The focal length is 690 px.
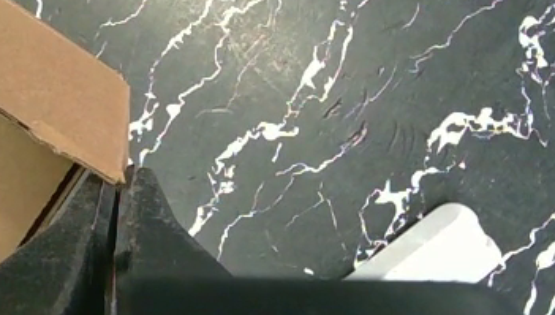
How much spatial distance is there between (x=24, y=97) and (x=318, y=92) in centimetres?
25.7

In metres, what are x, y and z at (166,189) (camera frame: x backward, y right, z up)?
(-0.376, -0.062, -0.017)

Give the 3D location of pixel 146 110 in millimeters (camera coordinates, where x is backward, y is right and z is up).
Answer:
(-362, -71, 25)

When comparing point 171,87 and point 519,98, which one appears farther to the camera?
point 519,98

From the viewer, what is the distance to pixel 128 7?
0.347 m

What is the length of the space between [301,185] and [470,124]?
10.6cm

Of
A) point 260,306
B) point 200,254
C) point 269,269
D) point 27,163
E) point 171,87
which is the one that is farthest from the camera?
point 269,269

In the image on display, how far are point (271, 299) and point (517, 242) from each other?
1.441ft

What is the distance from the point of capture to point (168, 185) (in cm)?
37.6

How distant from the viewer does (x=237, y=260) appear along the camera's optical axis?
1.302ft

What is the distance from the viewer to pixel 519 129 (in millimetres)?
431

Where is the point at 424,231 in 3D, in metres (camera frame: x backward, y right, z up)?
(-0.411, 0.080, -0.041)

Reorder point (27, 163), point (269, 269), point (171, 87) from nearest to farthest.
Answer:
point (27, 163), point (171, 87), point (269, 269)

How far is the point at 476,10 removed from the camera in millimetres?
406

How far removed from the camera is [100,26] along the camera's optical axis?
13.58 inches

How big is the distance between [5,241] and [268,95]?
21.8 cm

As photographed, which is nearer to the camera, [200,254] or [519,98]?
[200,254]

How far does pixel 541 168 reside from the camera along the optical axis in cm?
44.2

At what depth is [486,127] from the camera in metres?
0.425

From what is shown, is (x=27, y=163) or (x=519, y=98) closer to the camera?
(x=27, y=163)

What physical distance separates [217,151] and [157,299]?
34.6 centimetres

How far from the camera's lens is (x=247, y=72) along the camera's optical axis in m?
0.374

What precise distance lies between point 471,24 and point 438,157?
3.07 inches
